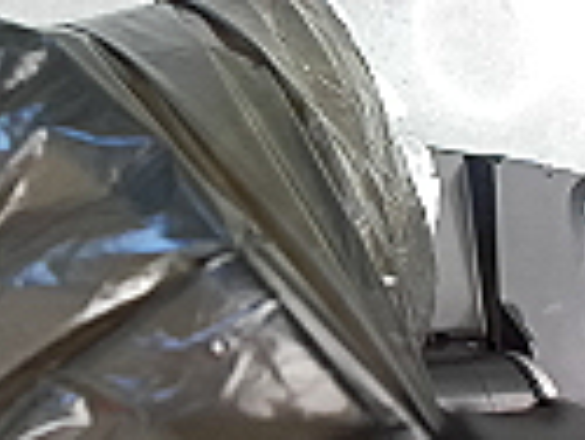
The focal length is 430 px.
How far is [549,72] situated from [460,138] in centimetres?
26.2

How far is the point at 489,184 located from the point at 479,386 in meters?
0.259

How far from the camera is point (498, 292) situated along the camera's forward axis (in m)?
0.515

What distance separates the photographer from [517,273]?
522 millimetres

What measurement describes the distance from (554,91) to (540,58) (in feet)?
0.258

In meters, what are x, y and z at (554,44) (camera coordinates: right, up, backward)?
(0.577, 0.387, -0.896)

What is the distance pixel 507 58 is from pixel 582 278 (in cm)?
54.5

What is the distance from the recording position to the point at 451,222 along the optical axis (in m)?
0.546

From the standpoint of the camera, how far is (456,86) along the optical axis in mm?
864

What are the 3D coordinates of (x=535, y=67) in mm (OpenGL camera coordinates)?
(533, 333, -893)

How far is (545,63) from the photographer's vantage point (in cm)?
89.5

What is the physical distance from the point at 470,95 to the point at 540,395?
2.140 ft

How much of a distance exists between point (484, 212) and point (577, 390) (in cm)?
26.4

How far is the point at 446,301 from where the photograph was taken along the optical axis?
0.531 m

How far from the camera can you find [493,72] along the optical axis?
2.880ft

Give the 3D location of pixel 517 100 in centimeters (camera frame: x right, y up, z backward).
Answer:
(48.8, 26.0, -88.9)

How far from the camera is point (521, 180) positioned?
54.8cm

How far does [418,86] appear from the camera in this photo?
0.861 m

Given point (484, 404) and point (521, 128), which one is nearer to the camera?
point (484, 404)
